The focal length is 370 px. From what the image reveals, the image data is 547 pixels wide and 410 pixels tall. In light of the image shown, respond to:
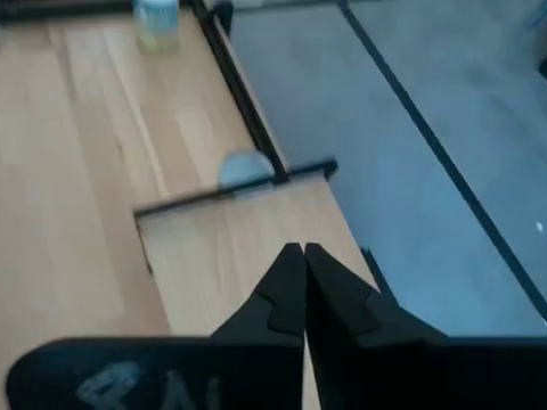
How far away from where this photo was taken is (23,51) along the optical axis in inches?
21.59

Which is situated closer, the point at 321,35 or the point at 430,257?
the point at 430,257

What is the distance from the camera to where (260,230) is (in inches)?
14.20

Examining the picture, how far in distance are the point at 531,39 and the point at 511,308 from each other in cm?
186.0

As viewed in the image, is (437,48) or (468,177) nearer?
(468,177)

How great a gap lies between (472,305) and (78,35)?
159.6 centimetres

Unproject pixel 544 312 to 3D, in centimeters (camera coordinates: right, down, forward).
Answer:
(113.8, 45.3, 156.6)

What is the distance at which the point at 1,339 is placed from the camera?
1.294 feet

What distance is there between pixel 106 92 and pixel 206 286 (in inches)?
15.12

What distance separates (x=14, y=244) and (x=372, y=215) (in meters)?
1.34

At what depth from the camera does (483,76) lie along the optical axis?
2.13 meters

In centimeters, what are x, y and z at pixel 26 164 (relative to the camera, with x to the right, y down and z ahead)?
(-32.6, -5.3, 47.9)

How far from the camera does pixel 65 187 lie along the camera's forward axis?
0.48m

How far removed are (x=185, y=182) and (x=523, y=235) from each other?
1.75 m

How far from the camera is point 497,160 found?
73.93 inches

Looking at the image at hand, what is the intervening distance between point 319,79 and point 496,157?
980mm

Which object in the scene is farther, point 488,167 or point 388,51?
point 388,51

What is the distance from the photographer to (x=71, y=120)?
1.709 ft

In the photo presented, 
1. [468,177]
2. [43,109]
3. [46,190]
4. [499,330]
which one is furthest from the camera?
[468,177]

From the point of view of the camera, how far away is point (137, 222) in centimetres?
32.3

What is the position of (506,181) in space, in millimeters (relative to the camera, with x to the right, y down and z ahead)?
(1145, -115, 1828)

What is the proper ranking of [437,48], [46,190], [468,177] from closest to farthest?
[46,190]
[468,177]
[437,48]

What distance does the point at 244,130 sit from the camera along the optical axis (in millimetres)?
582
